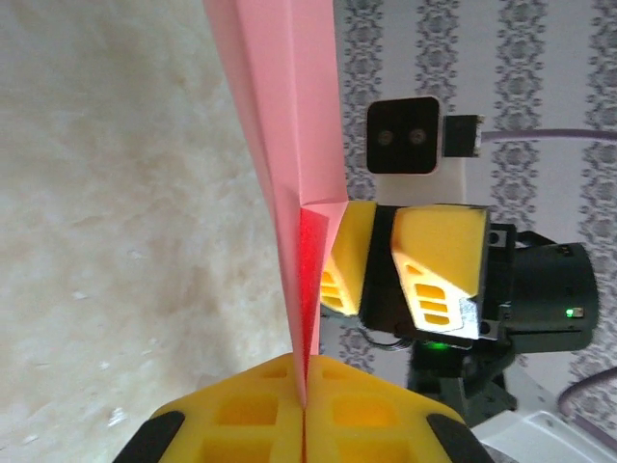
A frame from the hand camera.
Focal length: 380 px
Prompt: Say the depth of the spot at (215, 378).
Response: 39.4 centimetres

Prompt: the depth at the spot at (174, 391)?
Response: 32.9 centimetres

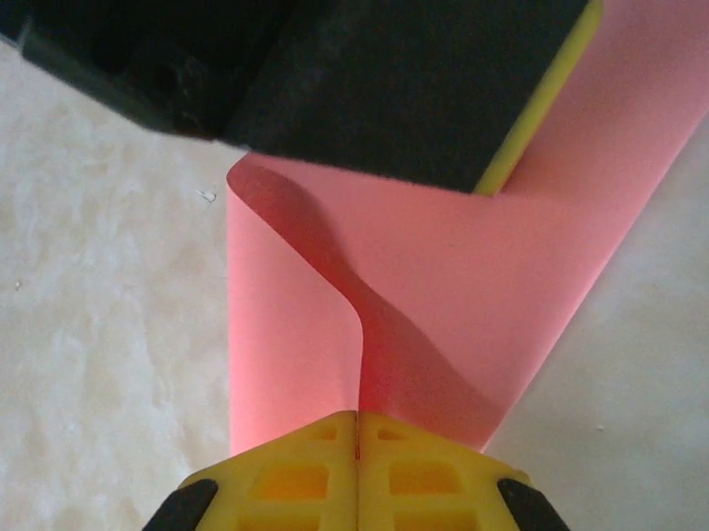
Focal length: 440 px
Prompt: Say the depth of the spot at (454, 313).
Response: 10.0 centimetres

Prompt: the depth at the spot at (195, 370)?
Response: 13.1 centimetres

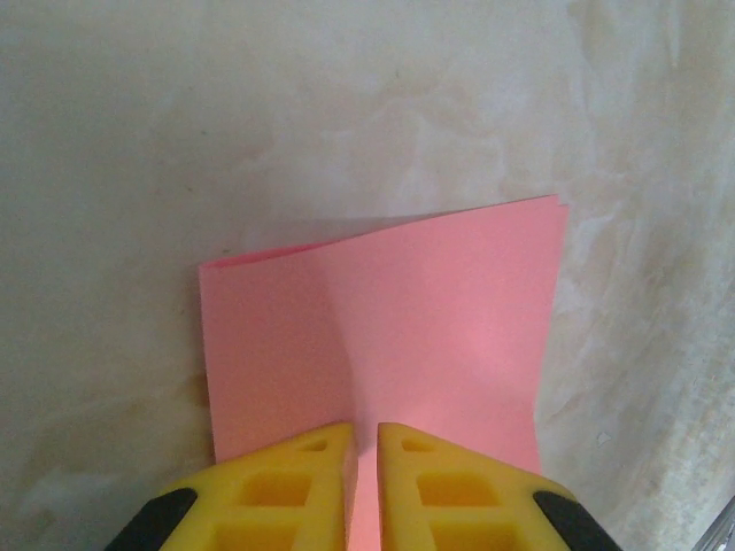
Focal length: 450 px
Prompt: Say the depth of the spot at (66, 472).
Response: 6.1 centimetres

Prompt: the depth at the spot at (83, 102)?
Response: 5.1 centimetres

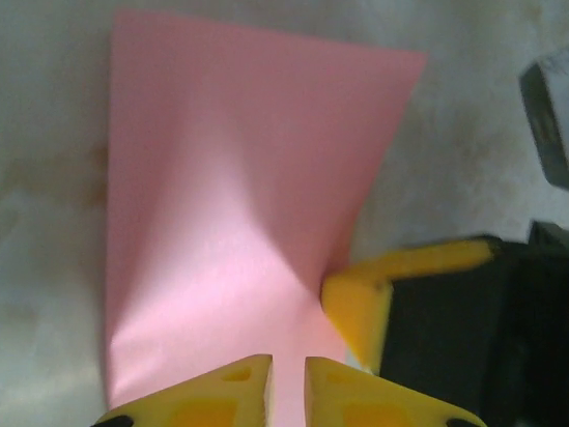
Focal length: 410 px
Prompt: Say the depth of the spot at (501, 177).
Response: 23.1 centimetres

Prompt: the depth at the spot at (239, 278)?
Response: 14.0 centimetres

